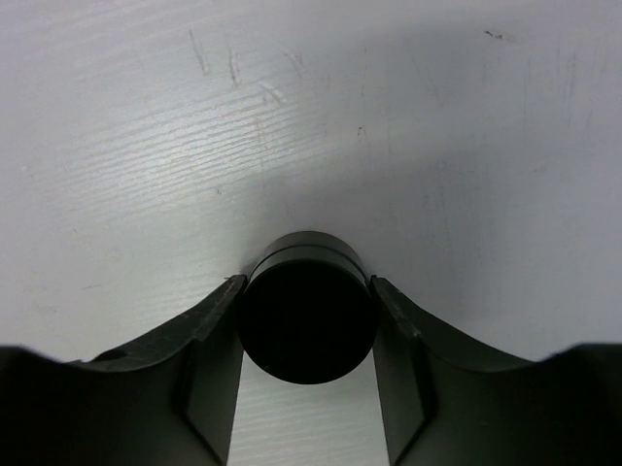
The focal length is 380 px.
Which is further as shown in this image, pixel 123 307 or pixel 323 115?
pixel 123 307

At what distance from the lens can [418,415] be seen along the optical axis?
0.244 feet

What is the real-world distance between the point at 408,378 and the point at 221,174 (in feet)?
0.313

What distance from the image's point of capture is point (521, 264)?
14.7cm

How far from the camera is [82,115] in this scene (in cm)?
13.6

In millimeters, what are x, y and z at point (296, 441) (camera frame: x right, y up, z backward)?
(-5, -96, -173)

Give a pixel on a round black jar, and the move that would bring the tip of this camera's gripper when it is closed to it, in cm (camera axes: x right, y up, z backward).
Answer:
(307, 314), offset (0.0, -0.5, 3.0)

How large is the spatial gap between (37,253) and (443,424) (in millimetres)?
160

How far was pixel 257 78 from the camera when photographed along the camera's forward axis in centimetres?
13.1

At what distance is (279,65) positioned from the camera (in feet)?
0.427

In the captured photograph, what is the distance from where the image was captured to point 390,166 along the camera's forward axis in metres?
0.139

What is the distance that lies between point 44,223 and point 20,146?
0.030 metres

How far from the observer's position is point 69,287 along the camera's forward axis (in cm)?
15.5

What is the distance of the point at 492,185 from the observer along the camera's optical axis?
139 mm

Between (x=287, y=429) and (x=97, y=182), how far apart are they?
13.2cm

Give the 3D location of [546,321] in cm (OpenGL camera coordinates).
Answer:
(9.7, -3.7, -15.4)

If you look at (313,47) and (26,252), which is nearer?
(313,47)

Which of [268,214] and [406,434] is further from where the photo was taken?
[268,214]
